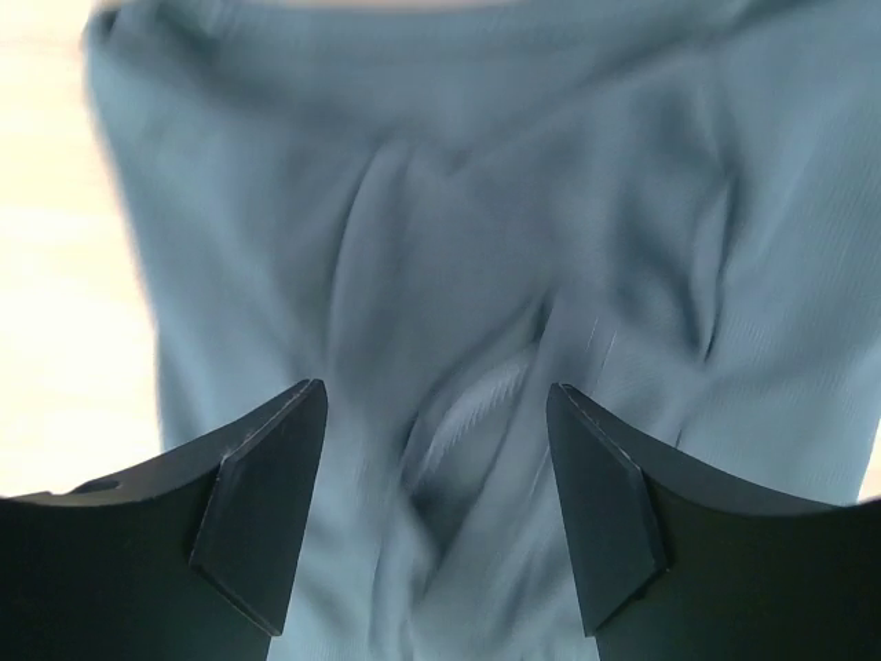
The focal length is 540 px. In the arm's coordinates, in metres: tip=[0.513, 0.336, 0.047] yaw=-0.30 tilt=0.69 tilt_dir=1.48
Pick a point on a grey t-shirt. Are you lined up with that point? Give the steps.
Grey t-shirt: at (442, 214)
Where the gripper would land if it went straight down: (444, 373)
Offset right in the picture ≈ -0.001 m
Offset up in the picture ≈ 0.049 m
Picture right, in the arm's axes = (cos(yaw), sin(yaw)) = (cos(-0.30), sin(-0.30)) = (0.955, -0.296)
Picture up, in the arm's axes = (-sin(yaw), cos(yaw)) = (0.296, 0.955)
Move = offset right × picture right + offset up × picture up = -0.001 × (0.955, -0.296) + 0.049 × (0.296, 0.955) = (0.014, 0.047) m
New position = tip + move = (0.513, 0.336) + (0.014, 0.047) = (0.527, 0.383) m
Length of the move = √(0.014² + 0.047²) = 0.049 m
Lined up (within 0.02 m)? 0.049 ≥ 0.02, so no
